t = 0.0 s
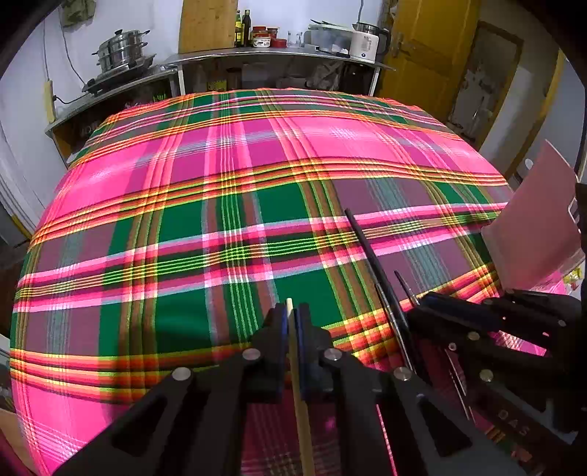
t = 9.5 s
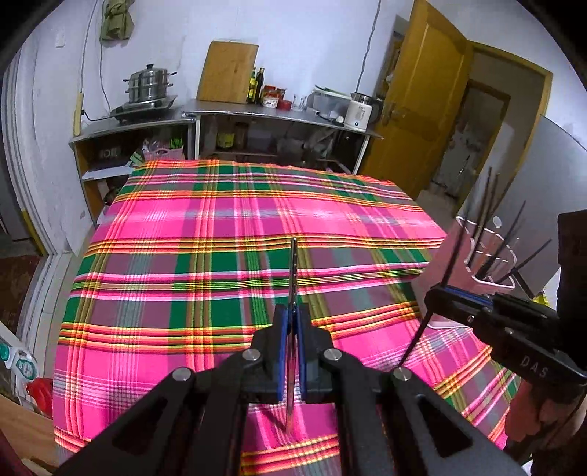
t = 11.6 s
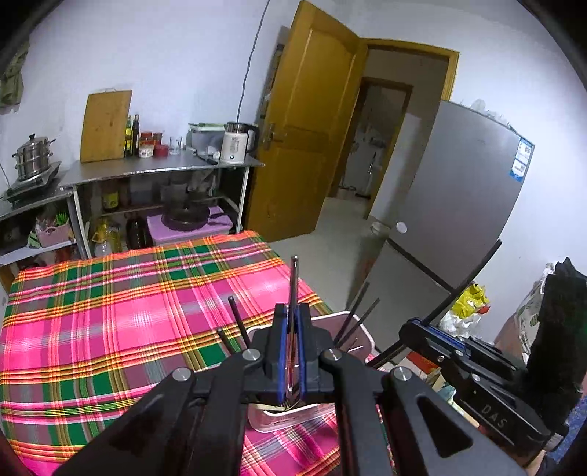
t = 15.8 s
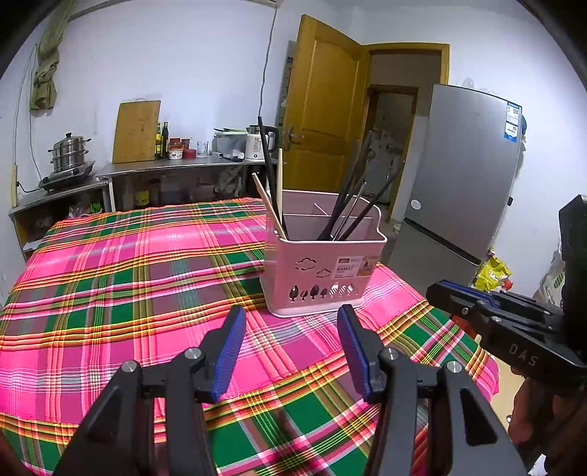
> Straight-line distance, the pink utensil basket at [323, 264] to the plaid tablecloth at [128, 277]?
29.1 centimeters
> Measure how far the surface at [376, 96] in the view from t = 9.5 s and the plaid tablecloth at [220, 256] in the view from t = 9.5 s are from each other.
184.5 centimeters
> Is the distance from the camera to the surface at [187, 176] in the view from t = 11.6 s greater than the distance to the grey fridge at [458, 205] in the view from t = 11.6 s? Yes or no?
yes
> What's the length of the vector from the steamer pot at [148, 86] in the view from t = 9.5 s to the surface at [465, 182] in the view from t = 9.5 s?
429.2 centimeters
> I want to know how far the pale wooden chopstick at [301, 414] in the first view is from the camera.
9.2 centimeters
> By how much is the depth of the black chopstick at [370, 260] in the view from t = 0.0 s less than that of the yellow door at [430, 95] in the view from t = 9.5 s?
98.1 centimeters
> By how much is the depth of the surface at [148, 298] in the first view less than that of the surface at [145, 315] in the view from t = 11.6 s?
21.4 centimeters
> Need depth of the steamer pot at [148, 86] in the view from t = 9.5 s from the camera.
75.6 centimeters
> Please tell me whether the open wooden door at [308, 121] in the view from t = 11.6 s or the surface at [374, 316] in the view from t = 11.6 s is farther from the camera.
the open wooden door at [308, 121] in the view from t = 11.6 s
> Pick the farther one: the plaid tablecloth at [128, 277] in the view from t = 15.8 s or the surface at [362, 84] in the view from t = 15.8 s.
the surface at [362, 84] in the view from t = 15.8 s
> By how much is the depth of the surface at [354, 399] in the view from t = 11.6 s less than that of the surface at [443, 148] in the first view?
23.0 centimeters
